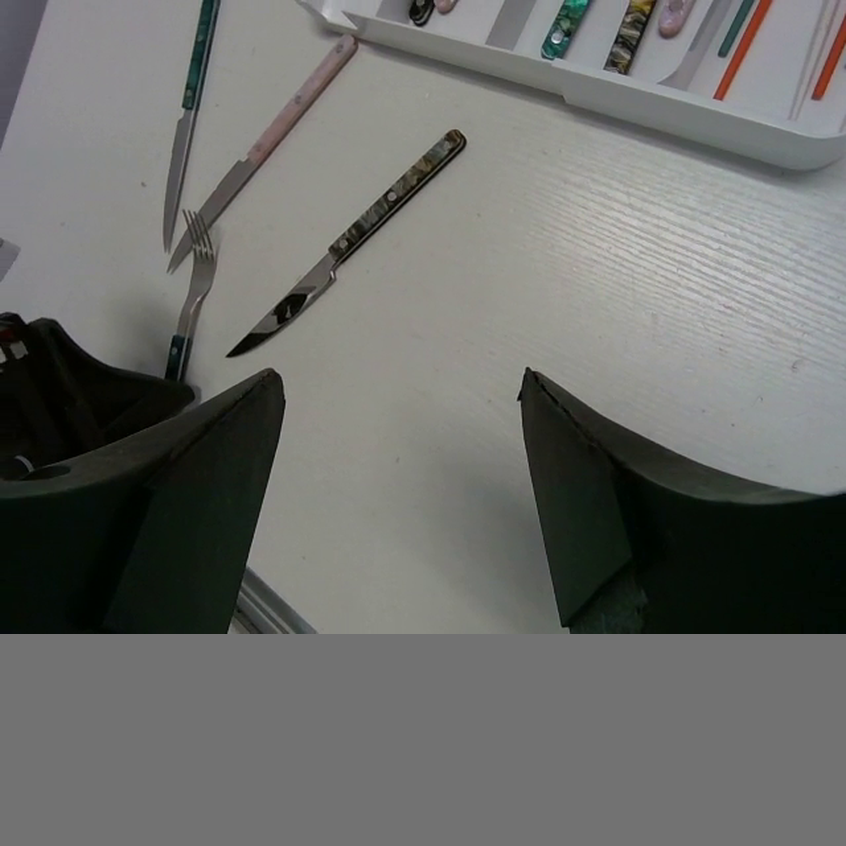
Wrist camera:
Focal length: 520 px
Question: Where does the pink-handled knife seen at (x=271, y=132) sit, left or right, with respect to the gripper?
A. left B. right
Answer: A

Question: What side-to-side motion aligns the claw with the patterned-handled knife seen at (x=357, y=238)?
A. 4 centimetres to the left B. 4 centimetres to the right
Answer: A

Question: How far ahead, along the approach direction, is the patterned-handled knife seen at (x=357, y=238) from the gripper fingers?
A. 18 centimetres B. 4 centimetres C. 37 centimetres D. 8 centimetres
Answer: A

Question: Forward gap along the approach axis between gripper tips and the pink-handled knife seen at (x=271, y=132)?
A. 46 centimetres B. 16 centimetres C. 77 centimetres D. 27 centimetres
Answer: D

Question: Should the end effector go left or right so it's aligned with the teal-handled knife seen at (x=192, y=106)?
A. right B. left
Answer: B

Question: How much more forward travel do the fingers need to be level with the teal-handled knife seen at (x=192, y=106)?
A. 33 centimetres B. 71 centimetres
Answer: A

